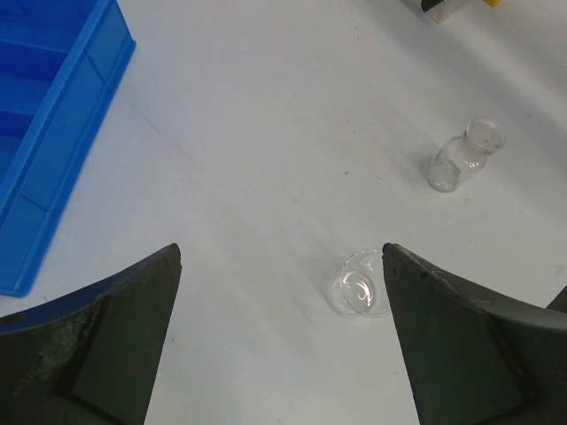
**Question:** What is the depth value of pixel (462, 158)? Give it in centimeters.
**Answer:** 35.1

**Question:** Judging from the image, how far is pixel (27, 108) from pixel (408, 92)? Give it in centimeters.
**Answer:** 46.9

**Question:** Depth of pixel (35, 130) from the viewer? Give it in centimeters.
**Answer:** 30.3

**Question:** How far does pixel (236, 285) lie from the point of view of this shot? Give it in centimeters.
**Answer:** 35.1

**Question:** Is pixel (408, 92) more remote from the camera than pixel (88, 172)?
**Answer:** yes

**Question:** How much distance lies between pixel (236, 285) and pixel (88, 172), point to point? Give it in centimeters.
**Answer:** 21.1

